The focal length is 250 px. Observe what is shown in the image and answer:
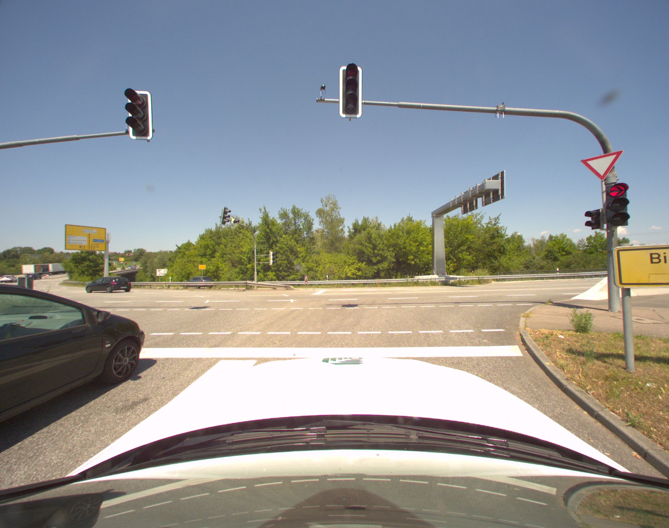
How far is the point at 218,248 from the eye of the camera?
4198 centimetres

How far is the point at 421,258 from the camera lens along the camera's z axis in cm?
2851

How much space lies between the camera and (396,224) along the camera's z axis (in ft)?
96.5

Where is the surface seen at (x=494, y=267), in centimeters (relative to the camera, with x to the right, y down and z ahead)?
(1955, 60, 3152)

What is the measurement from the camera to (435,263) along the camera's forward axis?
2739 centimetres

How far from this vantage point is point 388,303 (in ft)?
34.0

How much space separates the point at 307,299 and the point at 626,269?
10.8m

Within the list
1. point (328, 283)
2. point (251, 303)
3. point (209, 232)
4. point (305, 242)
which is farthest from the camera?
point (209, 232)

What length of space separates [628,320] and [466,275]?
24759 mm

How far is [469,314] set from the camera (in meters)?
7.28

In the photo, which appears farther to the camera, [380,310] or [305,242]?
[305,242]

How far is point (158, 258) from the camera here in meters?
74.5

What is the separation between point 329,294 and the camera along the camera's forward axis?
52.3 feet

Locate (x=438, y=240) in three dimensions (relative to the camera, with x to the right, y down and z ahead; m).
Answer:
(10.89, -2.41, 27.57)

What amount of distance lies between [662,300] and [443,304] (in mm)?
7327

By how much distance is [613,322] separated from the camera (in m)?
5.69

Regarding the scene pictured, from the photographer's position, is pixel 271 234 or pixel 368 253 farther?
pixel 271 234

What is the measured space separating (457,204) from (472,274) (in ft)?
33.6

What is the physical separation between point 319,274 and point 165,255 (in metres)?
70.1

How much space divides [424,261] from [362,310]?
28.1 metres

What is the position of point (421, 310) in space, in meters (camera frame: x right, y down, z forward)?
(2.75, 1.56, 8.34)

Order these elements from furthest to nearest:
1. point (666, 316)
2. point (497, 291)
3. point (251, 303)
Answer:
point (497, 291), point (251, 303), point (666, 316)

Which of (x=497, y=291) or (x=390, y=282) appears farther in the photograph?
(x=390, y=282)
